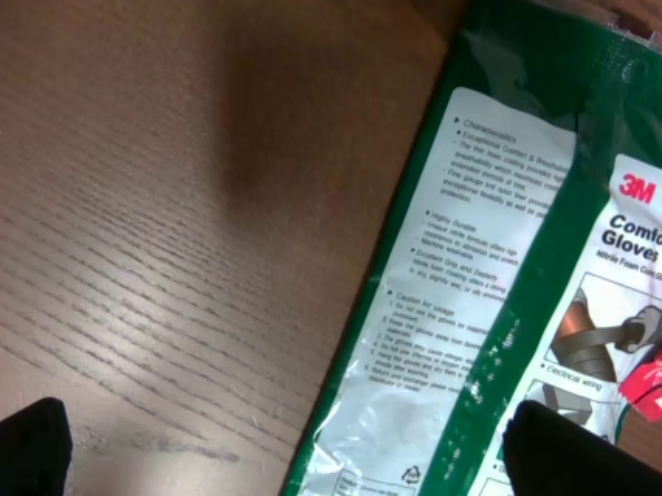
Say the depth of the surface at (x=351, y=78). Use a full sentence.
The depth of the surface at (x=351, y=78) is 19.0 centimetres.
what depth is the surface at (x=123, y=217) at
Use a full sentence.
Along the camera's viewing axis, the surface at (x=123, y=217) is 18.8 centimetres out.
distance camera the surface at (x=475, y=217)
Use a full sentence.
The surface at (x=475, y=217) has a depth from the camera of 19.5 centimetres.
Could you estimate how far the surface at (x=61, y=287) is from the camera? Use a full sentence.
The camera sees the surface at (x=61, y=287) at a depth of 19.0 centimetres.
